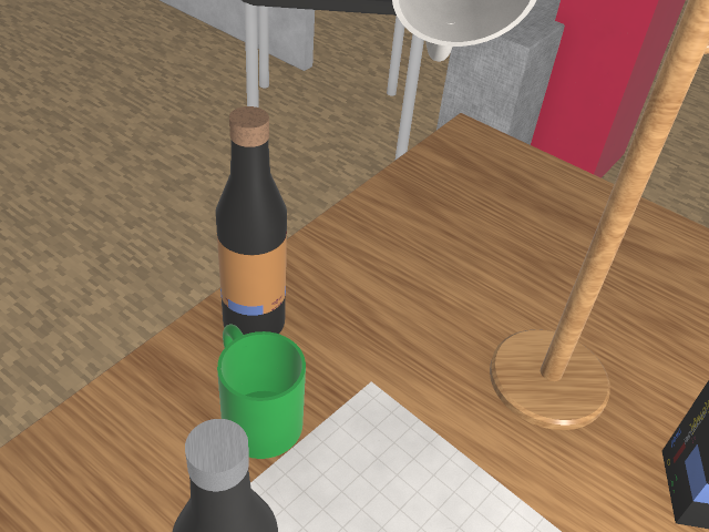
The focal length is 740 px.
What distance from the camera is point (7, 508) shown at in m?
0.57

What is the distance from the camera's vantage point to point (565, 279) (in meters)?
0.80

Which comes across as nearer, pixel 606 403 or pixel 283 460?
pixel 283 460

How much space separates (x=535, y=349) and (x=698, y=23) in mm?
349

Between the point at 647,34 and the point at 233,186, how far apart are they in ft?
4.48

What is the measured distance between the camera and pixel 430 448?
2.081 ft

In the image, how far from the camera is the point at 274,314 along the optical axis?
0.69 m

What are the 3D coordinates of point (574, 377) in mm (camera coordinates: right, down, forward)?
(204, 103, 687)

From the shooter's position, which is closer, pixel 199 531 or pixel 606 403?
pixel 199 531

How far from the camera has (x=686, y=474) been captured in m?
0.60

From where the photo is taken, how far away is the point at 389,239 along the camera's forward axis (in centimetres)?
82.5

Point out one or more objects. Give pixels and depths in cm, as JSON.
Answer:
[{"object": "bottle", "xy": [252, 231], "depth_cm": 60.7}, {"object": "mug", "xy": [263, 377], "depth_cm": 64.8}]

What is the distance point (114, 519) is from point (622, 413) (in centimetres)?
44.5

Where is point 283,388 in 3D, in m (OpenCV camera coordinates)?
(-0.063, 0.107, 0.652)

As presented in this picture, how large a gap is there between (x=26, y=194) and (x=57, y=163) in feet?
0.44

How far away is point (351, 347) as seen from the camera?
0.71 m

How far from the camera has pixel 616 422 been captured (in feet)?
2.20

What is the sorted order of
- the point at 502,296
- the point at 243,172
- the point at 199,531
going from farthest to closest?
the point at 502,296 > the point at 243,172 > the point at 199,531
